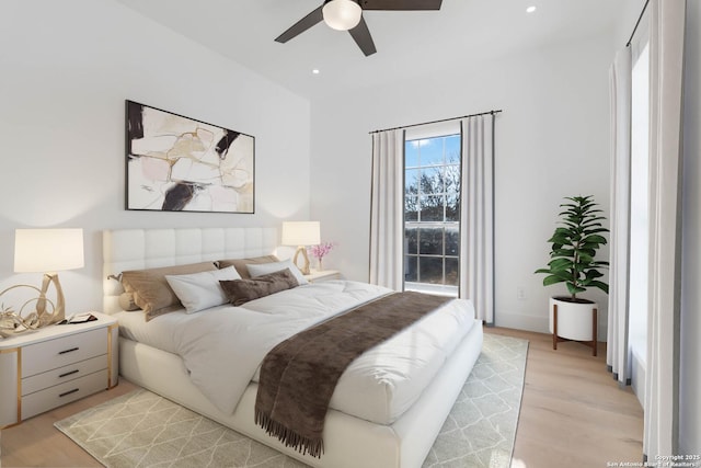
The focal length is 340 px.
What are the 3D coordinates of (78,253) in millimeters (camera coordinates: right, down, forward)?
(-1894, 137, 2361)

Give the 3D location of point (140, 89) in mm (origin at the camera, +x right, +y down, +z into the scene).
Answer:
(-1917, -1322, 3102)

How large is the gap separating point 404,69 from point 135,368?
413 cm

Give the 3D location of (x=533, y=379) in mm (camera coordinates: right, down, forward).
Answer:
(1441, 1144, 2664)

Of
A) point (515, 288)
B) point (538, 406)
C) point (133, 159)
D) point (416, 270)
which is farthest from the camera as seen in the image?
point (416, 270)

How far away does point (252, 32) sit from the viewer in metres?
3.37

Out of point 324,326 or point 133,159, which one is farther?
point 133,159

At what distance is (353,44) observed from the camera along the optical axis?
3.57 m

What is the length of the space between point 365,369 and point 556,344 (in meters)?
2.62

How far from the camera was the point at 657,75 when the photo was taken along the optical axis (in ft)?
5.04

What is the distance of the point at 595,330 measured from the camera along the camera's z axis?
9.99 feet

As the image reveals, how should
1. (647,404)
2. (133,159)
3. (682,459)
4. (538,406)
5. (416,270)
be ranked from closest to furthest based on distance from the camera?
1. (682,459)
2. (647,404)
3. (538,406)
4. (133,159)
5. (416,270)

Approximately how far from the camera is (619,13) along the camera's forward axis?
9.93 ft

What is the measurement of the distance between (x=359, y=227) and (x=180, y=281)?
106 inches

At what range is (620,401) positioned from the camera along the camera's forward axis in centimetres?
234

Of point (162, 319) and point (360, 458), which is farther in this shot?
point (162, 319)

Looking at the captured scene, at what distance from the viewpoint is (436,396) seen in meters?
1.85

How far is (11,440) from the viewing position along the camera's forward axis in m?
1.93

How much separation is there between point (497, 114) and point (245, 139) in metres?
3.00

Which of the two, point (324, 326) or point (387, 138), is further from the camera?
point (387, 138)

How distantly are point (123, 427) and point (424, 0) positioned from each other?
328 centimetres

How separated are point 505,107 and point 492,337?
8.48ft

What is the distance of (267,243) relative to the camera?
436 centimetres
